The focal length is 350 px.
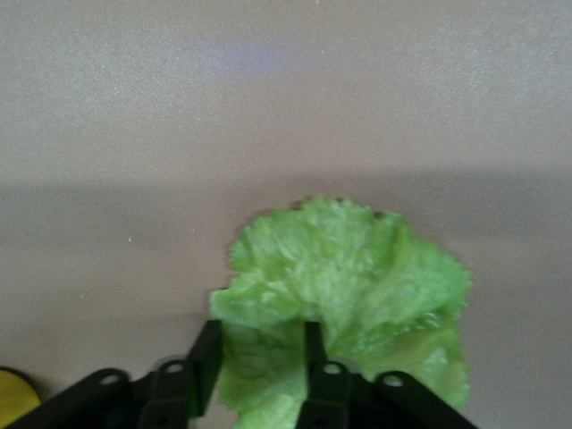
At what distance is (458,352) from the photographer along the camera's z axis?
145 millimetres

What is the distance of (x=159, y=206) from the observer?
15.4cm

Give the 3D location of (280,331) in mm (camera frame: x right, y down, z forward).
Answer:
(-3, 49, 147)

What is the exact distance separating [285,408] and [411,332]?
0.063 metres

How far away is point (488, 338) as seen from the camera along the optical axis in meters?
0.166

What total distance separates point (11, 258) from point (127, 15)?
0.122m

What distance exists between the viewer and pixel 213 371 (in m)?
0.143

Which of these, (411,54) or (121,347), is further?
(121,347)

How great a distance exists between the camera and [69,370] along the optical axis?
0.570ft

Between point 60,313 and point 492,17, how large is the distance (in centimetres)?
23.1

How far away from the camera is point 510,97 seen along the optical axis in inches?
5.58

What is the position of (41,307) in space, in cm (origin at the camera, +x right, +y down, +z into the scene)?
(-12.0, 4.4, 16.6)

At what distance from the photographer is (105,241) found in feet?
0.518

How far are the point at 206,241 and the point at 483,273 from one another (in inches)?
5.03

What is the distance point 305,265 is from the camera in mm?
145

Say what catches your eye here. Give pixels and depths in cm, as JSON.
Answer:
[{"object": "ruffled green lettuce leaf", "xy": [358, 277], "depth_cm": 14.4}]

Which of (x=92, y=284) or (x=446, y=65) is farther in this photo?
(x=92, y=284)
